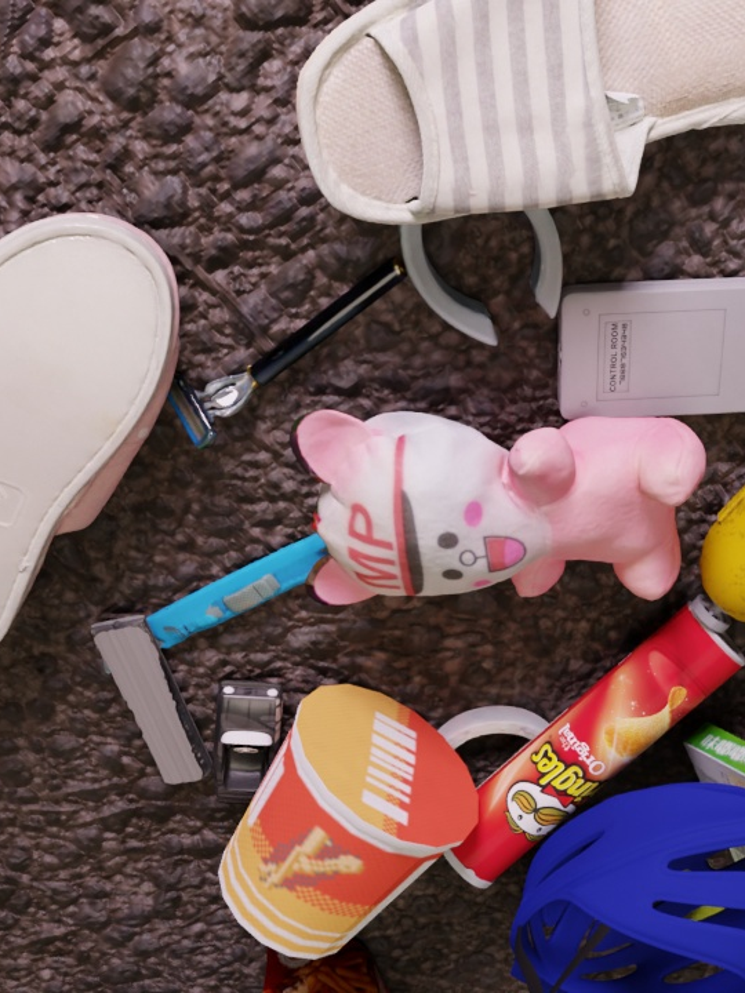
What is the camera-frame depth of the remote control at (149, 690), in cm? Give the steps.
Edges: (115, 618), (189, 782)
Actual size across the line of sight ≈ 10.9 cm
Apparent size = sqrt((189 - 115)^2 + (782 - 618)^2) = 180 px
Focal length ≈ 1270 px
Distance = focal length * actual size / apparent size = 1270 * 10.9 / 180 = 76.9 cm
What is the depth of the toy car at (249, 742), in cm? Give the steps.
Edges: (249, 680), (245, 803)
Actual size across the line of sight ≈ 7.6 cm
Apparent size = sqrt((249 - 245)^2 + (803 - 680)^2) = 123 px
Distance = focal length * actual size / apparent size = 1270 * 7.6 / 123 = 78.5 cm
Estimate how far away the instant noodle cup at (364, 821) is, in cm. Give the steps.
Edges: (409, 707), (281, 954)
Actual size across the line of sight ≈ 16.7 cm
Apparent size = sqrt((409 - 281)^2 + (954 - 707)^2) = 278 px
Distance = focal length * actual size / apparent size = 1270 * 16.7 / 278 = 76.3 cm
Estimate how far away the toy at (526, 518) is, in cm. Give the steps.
Edges: (300, 458), (707, 458)
Actual size across the line of sight ≈ 21.8 cm
Apparent size = 707 - 300 = 407 px
Distance = focal length * actual size / apparent size = 1270 * 21.8 / 407 = 68.0 cm
